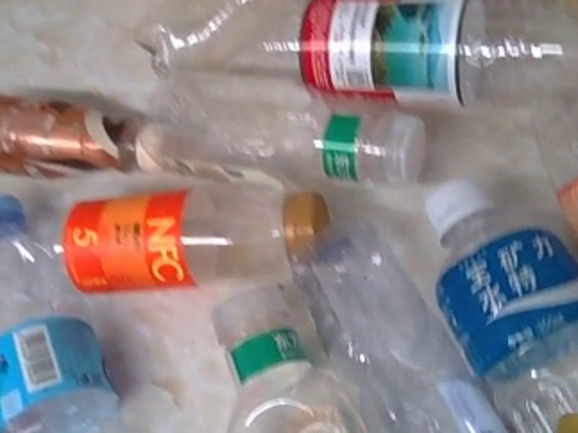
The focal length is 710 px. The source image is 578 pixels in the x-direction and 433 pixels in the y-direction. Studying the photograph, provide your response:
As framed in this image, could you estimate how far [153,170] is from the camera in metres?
0.478

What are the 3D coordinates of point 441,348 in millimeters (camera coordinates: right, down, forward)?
(72, 62, 341)

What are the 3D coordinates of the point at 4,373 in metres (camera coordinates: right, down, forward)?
(-0.153, 0.084, 0.374)

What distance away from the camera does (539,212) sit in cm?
37.6

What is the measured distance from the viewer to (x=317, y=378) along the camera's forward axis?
1.155 ft

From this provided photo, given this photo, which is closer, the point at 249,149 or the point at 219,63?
the point at 249,149

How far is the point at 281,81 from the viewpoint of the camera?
1.372 ft

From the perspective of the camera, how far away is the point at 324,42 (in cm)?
39.2

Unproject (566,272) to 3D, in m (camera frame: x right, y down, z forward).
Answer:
(0.117, 0.024, 0.307)

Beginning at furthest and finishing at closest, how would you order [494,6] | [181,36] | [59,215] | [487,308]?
[59,215] > [181,36] > [494,6] > [487,308]

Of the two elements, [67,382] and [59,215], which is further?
[59,215]

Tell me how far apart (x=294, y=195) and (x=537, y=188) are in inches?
5.10

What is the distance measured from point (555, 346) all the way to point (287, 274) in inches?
6.15

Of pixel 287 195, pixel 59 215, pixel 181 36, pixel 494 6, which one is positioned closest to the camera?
pixel 494 6

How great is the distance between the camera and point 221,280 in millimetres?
404

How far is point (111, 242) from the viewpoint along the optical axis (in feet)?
1.290

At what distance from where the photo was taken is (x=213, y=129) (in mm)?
432

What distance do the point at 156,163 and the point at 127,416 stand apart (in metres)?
0.155

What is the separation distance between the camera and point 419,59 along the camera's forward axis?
37.1cm

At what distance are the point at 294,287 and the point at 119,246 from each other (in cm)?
10.2

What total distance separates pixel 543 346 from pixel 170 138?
249mm

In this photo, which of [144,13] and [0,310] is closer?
[0,310]

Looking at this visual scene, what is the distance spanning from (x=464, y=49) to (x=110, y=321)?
268 mm
